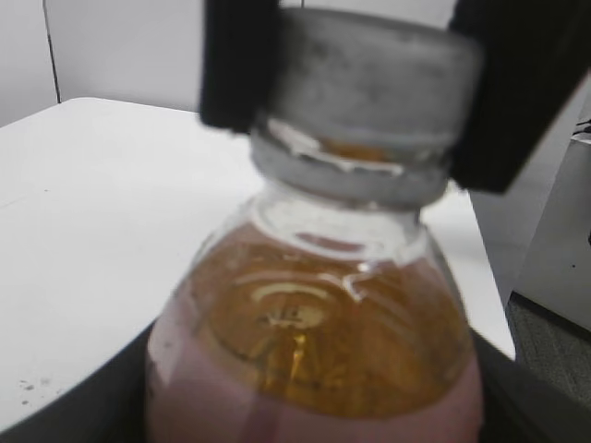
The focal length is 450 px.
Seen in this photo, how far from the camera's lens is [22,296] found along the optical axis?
299mm

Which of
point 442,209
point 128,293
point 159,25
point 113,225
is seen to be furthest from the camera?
point 159,25

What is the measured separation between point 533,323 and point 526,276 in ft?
0.424

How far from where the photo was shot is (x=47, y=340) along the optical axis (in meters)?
0.268

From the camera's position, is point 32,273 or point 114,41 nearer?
point 32,273

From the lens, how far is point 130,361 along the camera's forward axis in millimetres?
78

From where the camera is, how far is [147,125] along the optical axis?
607mm

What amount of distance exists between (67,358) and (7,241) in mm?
145

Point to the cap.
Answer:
[365,88]

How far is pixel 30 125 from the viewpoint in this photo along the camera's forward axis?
0.570 metres

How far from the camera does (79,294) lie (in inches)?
12.03

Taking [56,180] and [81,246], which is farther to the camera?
[56,180]

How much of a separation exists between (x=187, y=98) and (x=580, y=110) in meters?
0.525

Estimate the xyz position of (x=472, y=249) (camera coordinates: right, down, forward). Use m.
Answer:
(0.156, 0.038, 0.402)

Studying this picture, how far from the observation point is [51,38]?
66.5 cm

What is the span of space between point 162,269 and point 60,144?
280 mm

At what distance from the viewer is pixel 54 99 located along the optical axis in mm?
697

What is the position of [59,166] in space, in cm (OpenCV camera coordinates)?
(-24.5, -4.1, 47.6)
